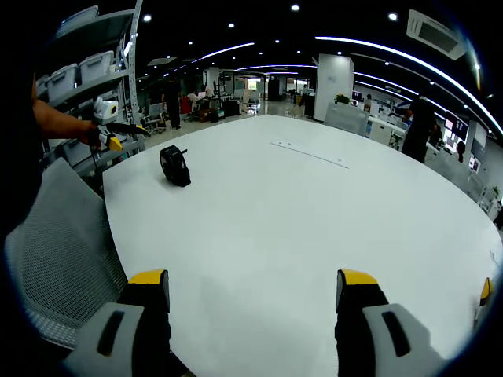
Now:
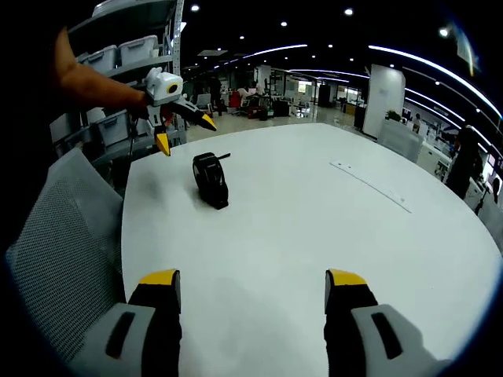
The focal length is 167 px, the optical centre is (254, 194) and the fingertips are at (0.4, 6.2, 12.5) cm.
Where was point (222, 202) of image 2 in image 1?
[185, 180]
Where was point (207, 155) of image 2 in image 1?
[170, 147]
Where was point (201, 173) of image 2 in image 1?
[168, 161]
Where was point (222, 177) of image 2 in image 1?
[183, 162]
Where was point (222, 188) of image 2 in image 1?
[184, 170]
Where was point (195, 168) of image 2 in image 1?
[162, 159]
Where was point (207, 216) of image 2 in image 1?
[177, 202]
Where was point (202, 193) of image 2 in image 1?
[169, 178]
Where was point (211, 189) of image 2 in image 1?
[175, 173]
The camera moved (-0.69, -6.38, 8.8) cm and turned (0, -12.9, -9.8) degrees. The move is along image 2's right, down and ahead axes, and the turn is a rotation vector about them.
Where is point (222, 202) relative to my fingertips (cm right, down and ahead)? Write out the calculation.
In image 1: (185, 180)
Lens distortion: small
Without the rotation = (185, 180) rotated by (0, 12.9, 9.8) degrees = (229, 173)
Shift in y = 173 − 202 = -29 px
Pixels from centre = 173 − 194 = -21 px
Depth = (focal length × move down − pixels from centre × move ahead) ÷ shift = (167 × (-6.38) − (-21) × 8.8) ÷ (-29) = (-1065.46 − (-184.8)) ÷ (-29) = -880.66 ÷ (-29) = 30.4 cm
Right of the camera = (x − centre x) × depth ÷ focal length = (222 − 254) × 30.4 ÷ 167 = -5.8 cm
Down from the camera = (y − centre y) × depth ÷ focal length = (202 − 194) × 30.4 ÷ 167 = 1.5 cm
Offset = (right, down, depth) − fingertips = (-5.8, 1.5, 30.4) − (0.4, 6.2, 12.5) = (-6.2, -4.7, 17.9) cm
Would closing now pinch that exact spot? no
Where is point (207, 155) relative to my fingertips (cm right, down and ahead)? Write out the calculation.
In image 1: (170, 147)
Lens distortion: too large to triangulate
Estimated depth ≈ 30.0 cm
Right of the camera ≈ -8.9 cm
Down from the camera ≈ -7.5 cm
Offset = (right, down, depth) − fingertips = (-8.9, -7.5, 30.0) − (0.4, 6.2, 12.5) = (-9.3, -13.7, 17.5) cm
Would closing now pinch that exact spot? no
